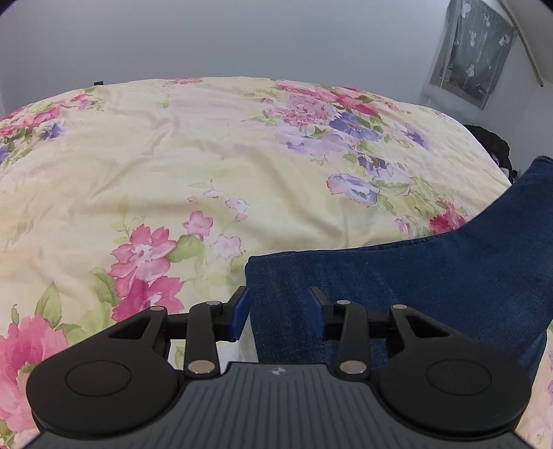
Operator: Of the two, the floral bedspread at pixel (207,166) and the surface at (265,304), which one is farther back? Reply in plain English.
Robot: Looks like the floral bedspread at pixel (207,166).
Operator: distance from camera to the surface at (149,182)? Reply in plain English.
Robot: I'd estimate 28.9 cm.
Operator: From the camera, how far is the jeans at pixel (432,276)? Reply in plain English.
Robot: Somewhere near 25.4 cm.
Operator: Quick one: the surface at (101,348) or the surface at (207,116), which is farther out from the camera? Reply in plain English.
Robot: My answer is the surface at (207,116).
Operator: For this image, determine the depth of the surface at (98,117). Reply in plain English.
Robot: Close to 40.1 cm.
